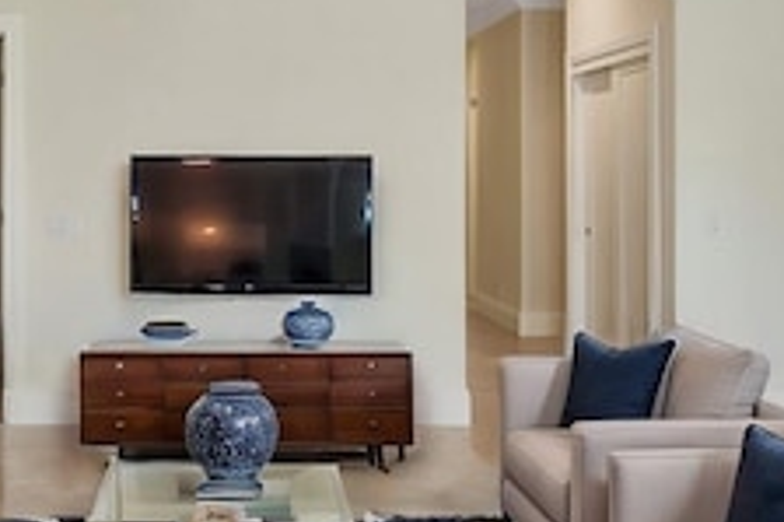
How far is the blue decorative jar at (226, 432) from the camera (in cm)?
312.9
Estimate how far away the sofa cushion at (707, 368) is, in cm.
327.0
